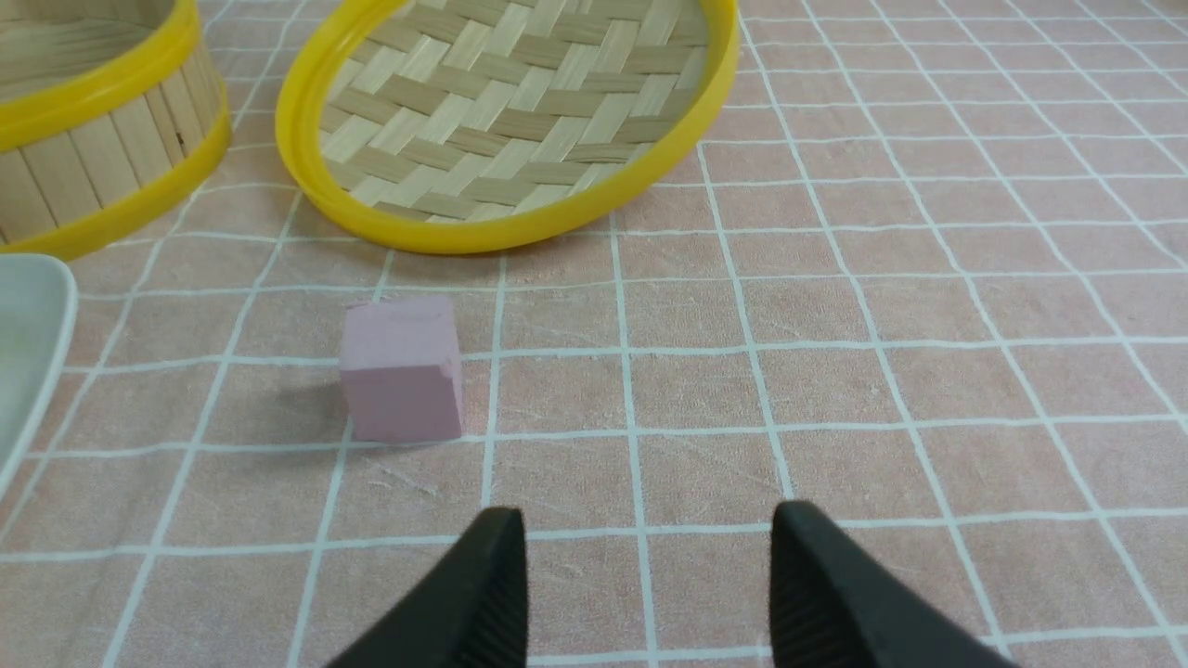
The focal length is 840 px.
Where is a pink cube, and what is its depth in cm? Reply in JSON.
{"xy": [402, 358], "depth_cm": 26.3}
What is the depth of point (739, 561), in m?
0.250
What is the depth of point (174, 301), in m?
0.335
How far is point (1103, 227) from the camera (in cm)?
37.7
